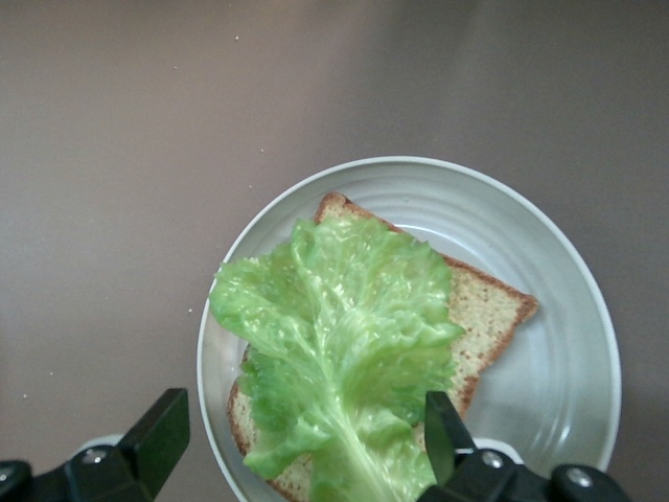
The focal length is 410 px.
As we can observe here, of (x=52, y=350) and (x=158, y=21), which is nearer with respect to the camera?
(x=52, y=350)

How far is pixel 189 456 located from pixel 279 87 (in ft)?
0.79

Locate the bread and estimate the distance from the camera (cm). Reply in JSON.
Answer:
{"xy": [488, 313], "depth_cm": 18.4}

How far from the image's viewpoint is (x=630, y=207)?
19.5 centimetres

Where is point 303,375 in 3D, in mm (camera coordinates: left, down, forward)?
(15, 54, 176)

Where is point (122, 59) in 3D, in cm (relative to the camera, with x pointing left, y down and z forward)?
(17.3, -15.6, 32.4)

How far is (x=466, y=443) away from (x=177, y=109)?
0.941 feet

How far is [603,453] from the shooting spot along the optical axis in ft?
0.52

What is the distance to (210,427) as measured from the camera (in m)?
0.21

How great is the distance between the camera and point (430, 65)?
242mm

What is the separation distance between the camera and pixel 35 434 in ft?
0.91

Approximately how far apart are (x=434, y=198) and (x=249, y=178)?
0.404 feet

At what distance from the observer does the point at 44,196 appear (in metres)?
0.32

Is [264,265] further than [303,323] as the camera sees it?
Yes

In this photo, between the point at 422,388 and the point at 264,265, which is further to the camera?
the point at 264,265

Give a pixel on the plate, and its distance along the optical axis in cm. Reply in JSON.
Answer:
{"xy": [548, 403], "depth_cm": 17.7}

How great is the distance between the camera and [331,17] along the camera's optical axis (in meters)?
0.27

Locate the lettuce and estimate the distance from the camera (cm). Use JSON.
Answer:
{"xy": [345, 335], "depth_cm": 17.4}

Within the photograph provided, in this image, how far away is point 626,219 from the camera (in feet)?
0.64

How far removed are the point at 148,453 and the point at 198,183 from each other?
195mm
